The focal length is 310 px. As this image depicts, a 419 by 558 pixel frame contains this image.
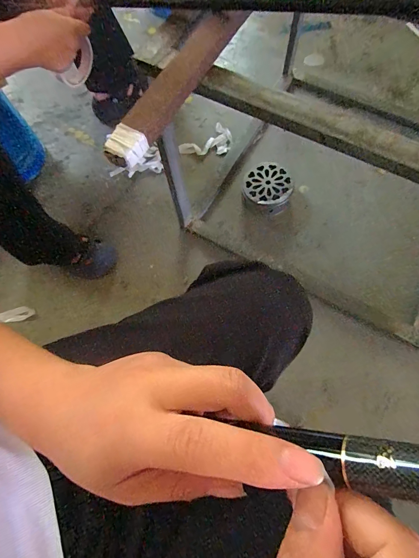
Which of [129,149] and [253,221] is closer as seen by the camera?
[129,149]

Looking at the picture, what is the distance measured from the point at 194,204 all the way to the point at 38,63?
1.549 feet

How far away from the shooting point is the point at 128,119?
374 mm

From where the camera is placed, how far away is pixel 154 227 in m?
0.892

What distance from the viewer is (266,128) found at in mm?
975

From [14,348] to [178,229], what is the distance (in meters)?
0.673

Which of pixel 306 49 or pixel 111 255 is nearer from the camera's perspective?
pixel 111 255

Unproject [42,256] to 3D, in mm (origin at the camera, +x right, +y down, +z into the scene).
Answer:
(-417, -57, 787)

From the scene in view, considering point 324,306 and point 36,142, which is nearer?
point 324,306

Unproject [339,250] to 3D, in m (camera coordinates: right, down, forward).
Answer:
(0.354, -0.077, 0.856)

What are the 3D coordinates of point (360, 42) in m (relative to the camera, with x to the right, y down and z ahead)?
(0.549, -0.861, 1.146)

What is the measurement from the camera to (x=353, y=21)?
3.592 feet

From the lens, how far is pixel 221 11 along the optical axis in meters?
0.419

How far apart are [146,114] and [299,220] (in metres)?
0.604

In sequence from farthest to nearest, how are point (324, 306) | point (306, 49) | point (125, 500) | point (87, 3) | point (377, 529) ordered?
point (306, 49) > point (324, 306) > point (87, 3) > point (125, 500) > point (377, 529)

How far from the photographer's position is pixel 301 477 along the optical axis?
10.9 cm

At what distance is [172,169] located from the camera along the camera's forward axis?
68.6 cm

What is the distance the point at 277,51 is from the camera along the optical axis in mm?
1218

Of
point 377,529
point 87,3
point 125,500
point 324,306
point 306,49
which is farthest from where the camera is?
point 306,49

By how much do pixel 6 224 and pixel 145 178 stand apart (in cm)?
38.3

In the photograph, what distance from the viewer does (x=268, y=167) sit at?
870 mm

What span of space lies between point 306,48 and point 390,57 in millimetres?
302

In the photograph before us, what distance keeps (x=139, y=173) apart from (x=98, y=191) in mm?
137
